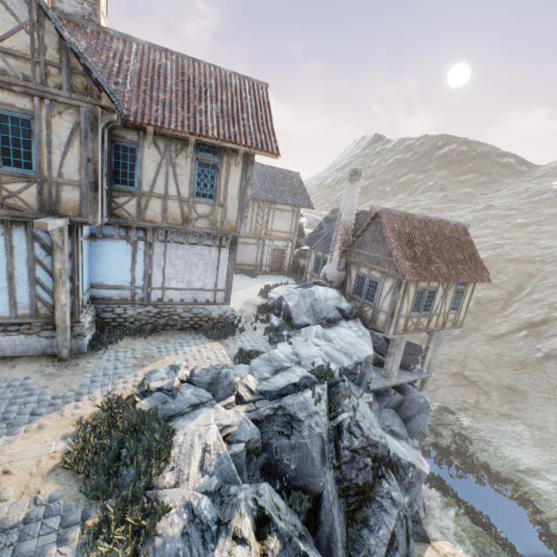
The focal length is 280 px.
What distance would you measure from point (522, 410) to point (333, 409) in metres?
25.6

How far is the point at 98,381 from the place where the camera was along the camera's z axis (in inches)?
294

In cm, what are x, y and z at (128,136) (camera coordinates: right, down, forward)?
(-455, -432, 845)

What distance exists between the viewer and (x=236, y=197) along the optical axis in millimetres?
10117

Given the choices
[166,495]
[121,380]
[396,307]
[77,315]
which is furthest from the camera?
[396,307]

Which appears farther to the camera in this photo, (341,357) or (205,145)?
(341,357)

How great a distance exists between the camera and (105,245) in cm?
950

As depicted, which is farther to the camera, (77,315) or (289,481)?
(77,315)

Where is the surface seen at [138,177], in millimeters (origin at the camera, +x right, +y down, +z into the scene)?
(-4408, -3200, 8789)

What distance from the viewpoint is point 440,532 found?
535 inches

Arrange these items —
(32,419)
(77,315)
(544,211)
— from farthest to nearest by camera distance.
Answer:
(544,211), (77,315), (32,419)

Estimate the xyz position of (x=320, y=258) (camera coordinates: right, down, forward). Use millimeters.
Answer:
(3015, -1399, 19891)

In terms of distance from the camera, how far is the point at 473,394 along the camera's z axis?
25.2m

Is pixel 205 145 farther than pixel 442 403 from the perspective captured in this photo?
No

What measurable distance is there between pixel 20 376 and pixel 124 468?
4475mm

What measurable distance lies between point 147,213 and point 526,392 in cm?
3365

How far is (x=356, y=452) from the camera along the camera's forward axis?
8.25 meters

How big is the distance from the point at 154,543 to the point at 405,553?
8184 mm

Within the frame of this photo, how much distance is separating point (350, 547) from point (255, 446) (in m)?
4.23

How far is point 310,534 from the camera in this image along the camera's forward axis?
633 cm

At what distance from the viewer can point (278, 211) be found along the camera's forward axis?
885 inches

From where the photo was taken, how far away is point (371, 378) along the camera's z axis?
1345 cm

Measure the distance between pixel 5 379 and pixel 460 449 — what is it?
26031 millimetres
